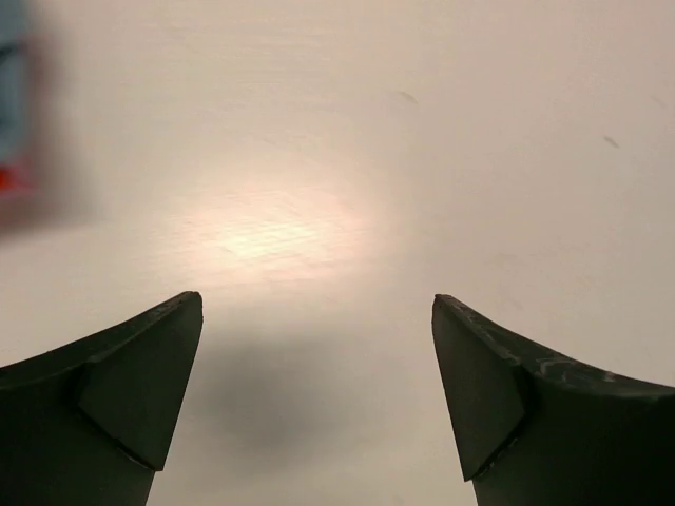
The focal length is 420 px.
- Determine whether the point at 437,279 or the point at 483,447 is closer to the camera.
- the point at 483,447
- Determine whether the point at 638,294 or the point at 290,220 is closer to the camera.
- the point at 290,220
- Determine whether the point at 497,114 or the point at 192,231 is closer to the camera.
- the point at 192,231
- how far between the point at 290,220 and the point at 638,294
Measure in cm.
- 32.9 centimeters
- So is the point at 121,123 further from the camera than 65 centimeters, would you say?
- no
